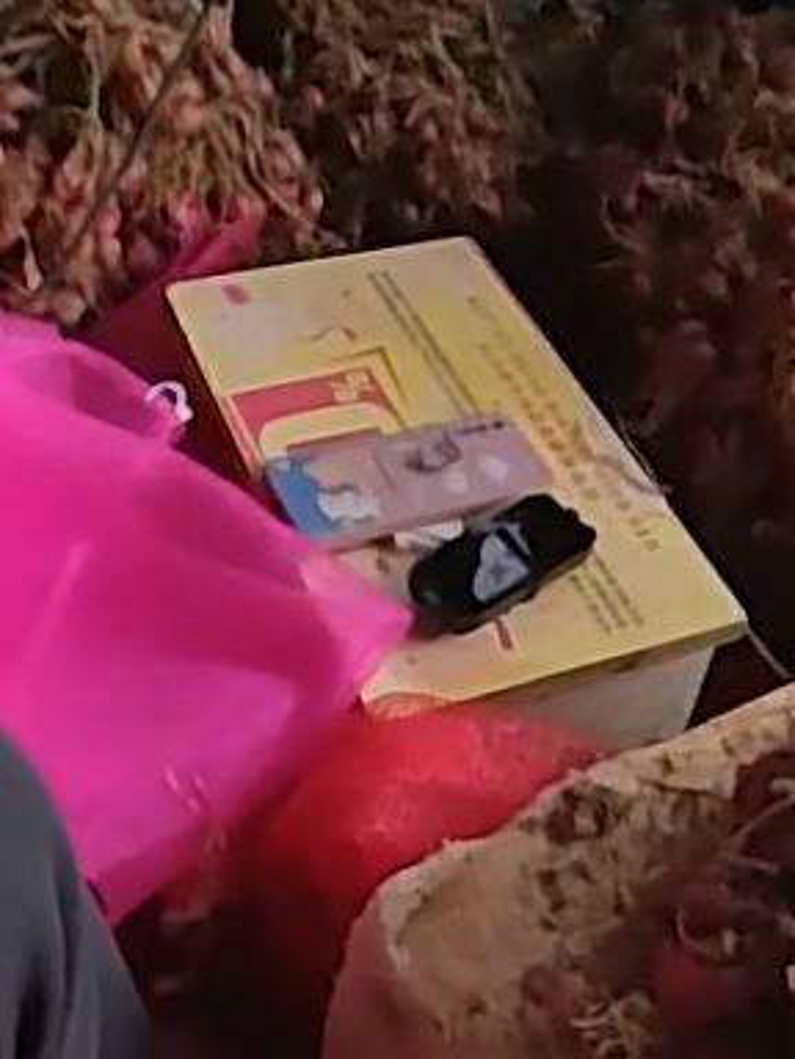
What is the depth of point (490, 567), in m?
0.848
